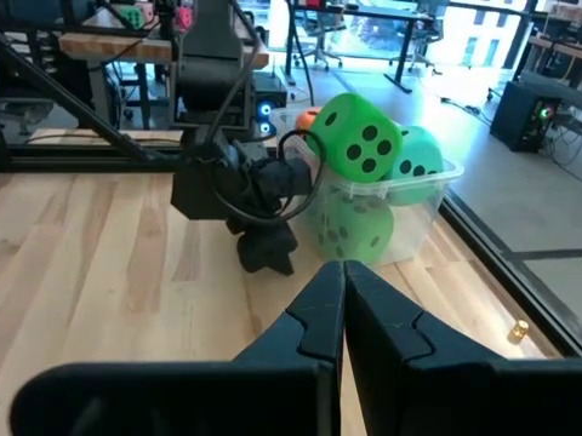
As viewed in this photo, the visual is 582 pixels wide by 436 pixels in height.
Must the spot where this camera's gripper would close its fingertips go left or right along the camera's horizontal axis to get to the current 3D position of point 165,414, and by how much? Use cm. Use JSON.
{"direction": "left", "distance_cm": 2.8}

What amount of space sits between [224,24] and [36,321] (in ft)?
1.186

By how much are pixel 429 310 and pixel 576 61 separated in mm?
3892

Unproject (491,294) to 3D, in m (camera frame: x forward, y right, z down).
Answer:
(0.514, 0.270, 0.103)

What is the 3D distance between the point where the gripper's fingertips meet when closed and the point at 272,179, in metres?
0.330

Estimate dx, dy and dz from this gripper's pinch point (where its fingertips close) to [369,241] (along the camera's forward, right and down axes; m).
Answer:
(0.398, 0.085, 0.013)

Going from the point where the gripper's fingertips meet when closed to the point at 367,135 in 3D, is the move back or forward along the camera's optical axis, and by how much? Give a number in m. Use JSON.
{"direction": "forward", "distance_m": 0.299}

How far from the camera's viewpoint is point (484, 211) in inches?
93.33

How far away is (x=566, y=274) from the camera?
1.928 meters

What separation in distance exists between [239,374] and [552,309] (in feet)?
1.874

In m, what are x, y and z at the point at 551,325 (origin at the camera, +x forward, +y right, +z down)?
(0.459, 0.316, 0.130)

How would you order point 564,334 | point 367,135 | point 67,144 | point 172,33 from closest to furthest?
point 367,135, point 564,334, point 67,144, point 172,33

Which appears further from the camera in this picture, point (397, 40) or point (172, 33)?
point (397, 40)

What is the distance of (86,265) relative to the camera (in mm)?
501

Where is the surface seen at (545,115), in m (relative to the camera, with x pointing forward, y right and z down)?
(3.056, 2.063, -0.832)

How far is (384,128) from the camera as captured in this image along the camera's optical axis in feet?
1.339

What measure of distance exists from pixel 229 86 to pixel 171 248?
25.4 cm

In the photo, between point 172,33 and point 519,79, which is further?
point 519,79

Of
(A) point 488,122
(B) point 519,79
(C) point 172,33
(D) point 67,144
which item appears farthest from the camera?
(A) point 488,122

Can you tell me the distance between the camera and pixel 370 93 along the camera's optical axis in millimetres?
4184

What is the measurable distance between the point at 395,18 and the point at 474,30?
113.2 cm

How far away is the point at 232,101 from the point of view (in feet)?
1.254

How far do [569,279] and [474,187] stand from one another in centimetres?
90.8

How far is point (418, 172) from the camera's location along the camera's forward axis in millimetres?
466

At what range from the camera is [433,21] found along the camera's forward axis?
178.15 inches

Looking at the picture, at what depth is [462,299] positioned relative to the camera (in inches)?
19.80

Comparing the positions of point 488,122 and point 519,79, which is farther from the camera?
point 488,122
